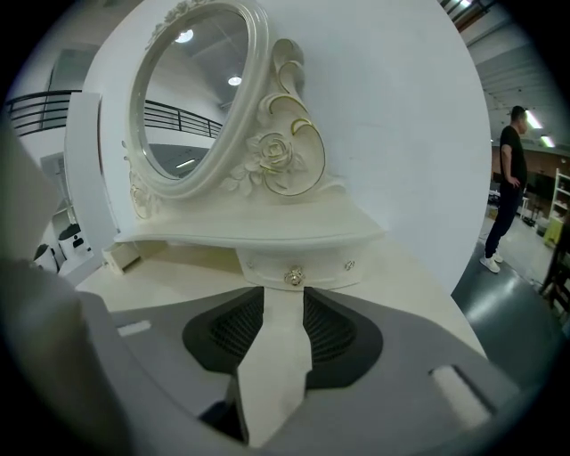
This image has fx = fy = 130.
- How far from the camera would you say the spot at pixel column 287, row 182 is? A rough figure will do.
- 0.24 meters.
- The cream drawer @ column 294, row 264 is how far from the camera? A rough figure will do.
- 0.16 meters.
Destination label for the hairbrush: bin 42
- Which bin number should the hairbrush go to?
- Bin 42.
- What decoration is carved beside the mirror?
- There is a raised rose with leaves and curling scrolls edged in gold.
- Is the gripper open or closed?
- It's open.
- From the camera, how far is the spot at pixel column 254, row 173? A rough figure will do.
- 0.25 meters.
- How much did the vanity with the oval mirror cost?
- I can't tell the vanity's price from the photo.
